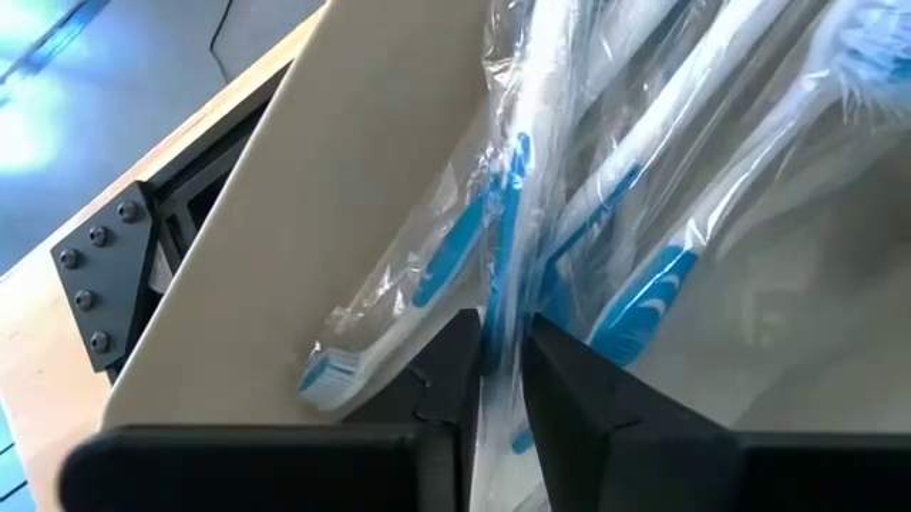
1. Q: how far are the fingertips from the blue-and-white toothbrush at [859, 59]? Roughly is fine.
Around 11 centimetres.
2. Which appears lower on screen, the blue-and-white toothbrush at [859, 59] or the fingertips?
The fingertips.
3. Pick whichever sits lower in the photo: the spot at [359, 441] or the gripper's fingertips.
The spot at [359, 441].
